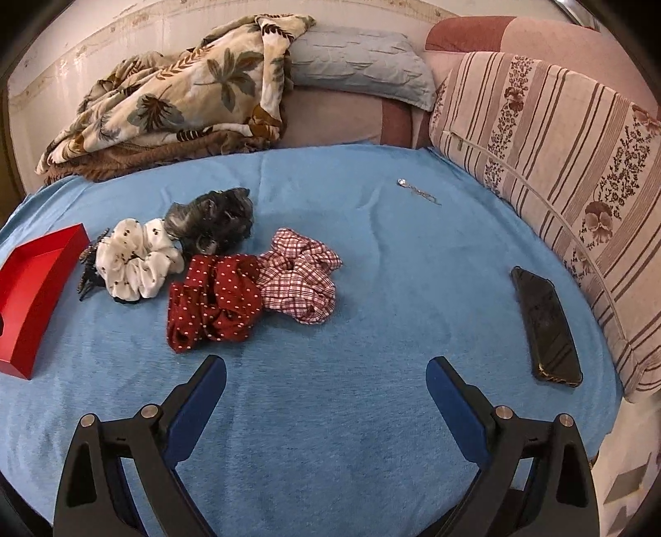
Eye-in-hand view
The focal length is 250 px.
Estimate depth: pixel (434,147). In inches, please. 22.0 in
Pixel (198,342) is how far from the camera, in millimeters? 181 mm
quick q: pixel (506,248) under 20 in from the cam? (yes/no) yes
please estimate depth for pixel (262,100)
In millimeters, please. 429 mm
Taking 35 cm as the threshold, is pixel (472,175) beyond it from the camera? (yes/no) yes
